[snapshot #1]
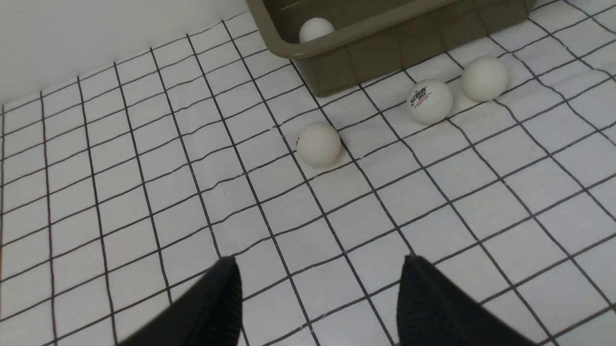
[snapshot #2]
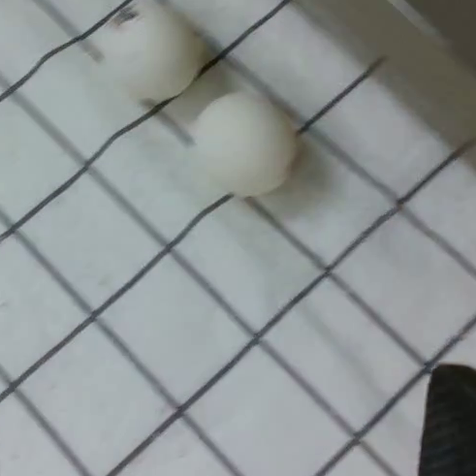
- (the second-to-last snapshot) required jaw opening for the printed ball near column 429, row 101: 3.9 cm
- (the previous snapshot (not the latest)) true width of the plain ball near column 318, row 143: 3.9 cm
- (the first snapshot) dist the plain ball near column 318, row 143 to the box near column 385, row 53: 11.6 cm
